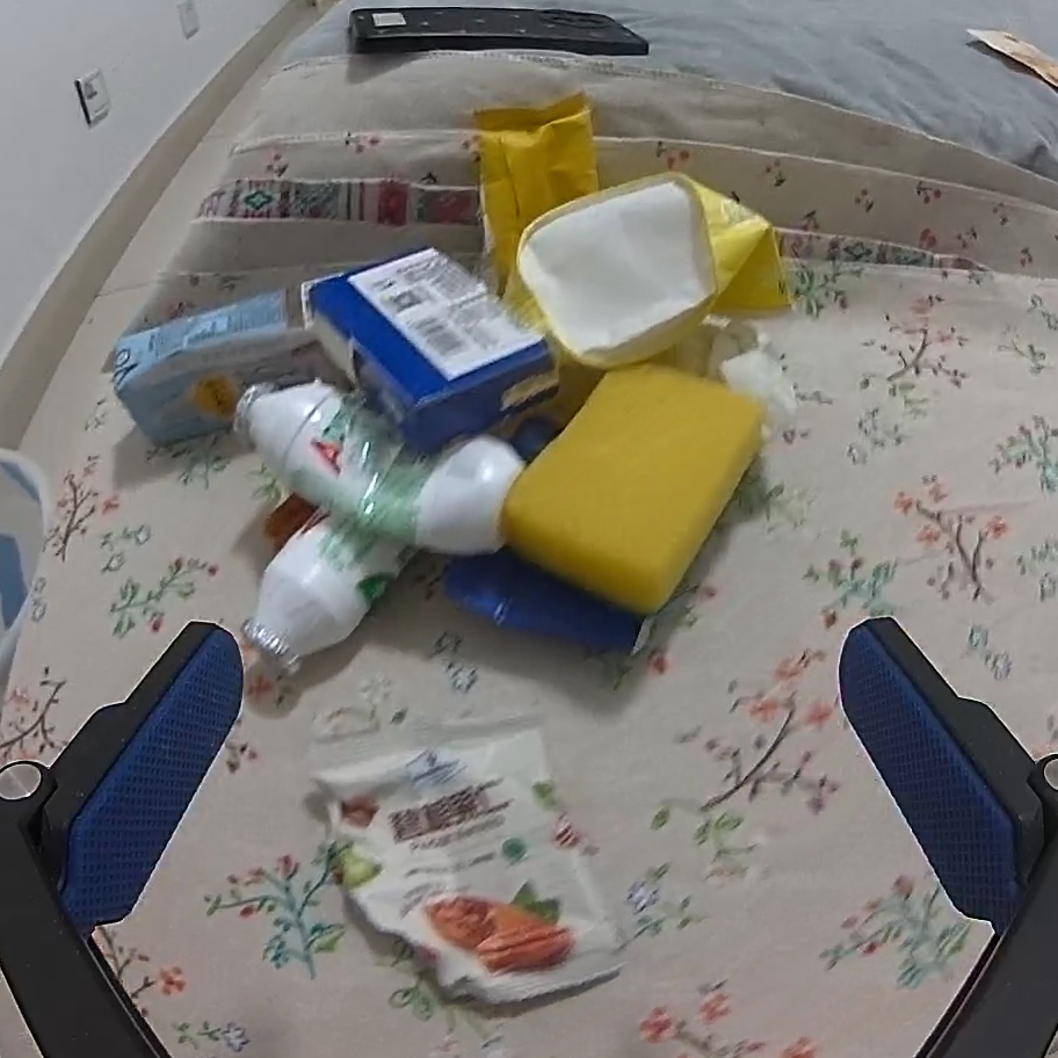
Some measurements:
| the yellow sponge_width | 59 millimetres |
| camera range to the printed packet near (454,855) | 193 millimetres |
